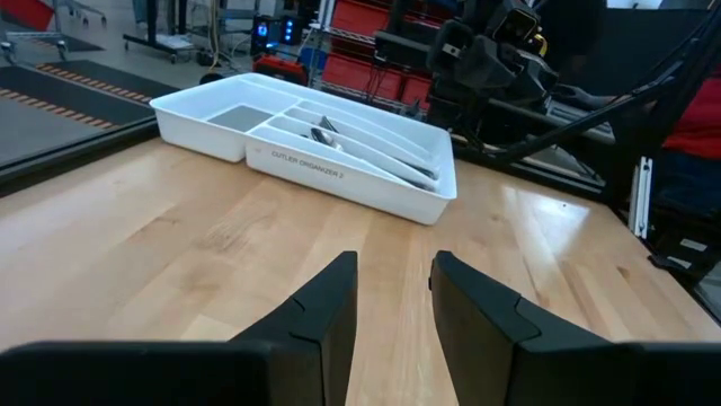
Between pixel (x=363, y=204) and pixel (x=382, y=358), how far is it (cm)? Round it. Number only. 22
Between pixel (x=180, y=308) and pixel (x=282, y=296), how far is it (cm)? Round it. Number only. 7
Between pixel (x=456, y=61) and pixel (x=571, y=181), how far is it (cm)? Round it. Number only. 40
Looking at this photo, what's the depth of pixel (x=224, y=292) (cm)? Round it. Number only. 28
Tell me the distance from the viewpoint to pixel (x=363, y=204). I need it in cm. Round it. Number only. 45
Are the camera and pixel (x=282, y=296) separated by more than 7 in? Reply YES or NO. YES
